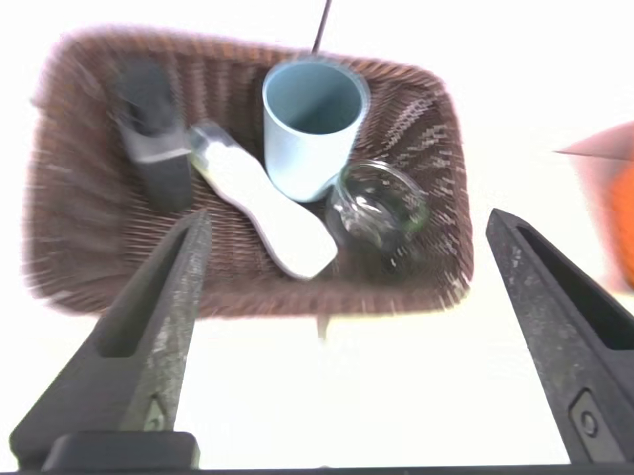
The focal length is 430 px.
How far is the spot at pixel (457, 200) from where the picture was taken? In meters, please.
0.328

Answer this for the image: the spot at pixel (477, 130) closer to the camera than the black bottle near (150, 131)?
no

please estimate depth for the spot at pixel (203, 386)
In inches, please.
13.8

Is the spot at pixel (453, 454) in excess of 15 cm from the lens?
yes

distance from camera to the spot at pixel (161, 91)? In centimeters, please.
25.2

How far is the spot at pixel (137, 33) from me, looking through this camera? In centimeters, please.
31.8

